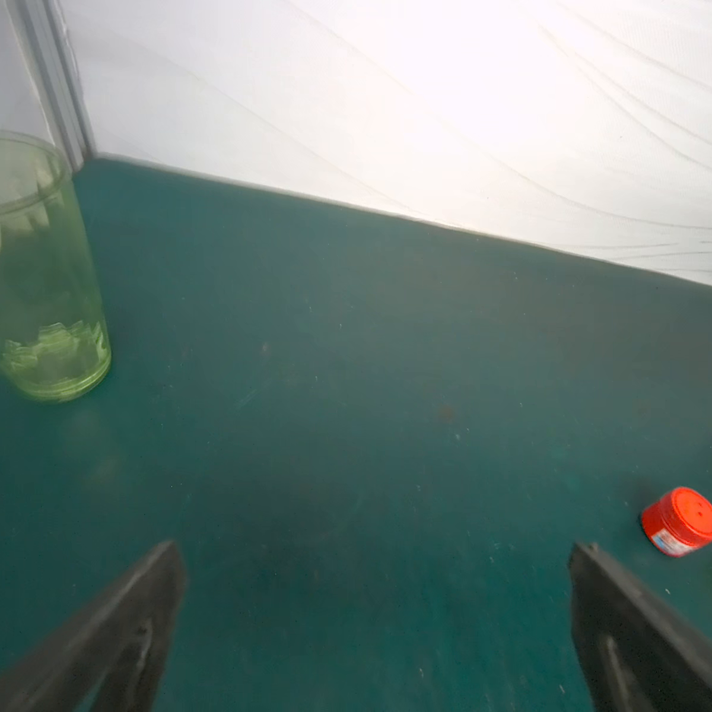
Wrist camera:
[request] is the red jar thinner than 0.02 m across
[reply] nope
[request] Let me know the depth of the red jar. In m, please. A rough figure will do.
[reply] approximately 0.26 m
